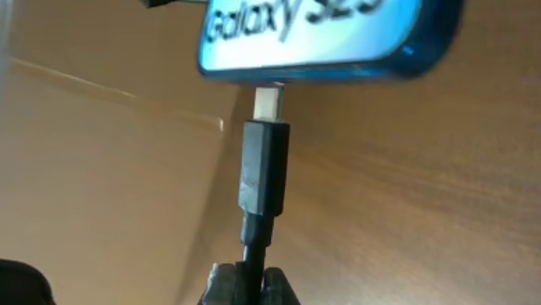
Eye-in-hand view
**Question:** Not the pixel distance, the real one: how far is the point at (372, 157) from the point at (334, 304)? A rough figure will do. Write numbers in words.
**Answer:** Six inches

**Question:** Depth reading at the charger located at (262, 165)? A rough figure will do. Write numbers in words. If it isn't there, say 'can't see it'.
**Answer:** Four inches

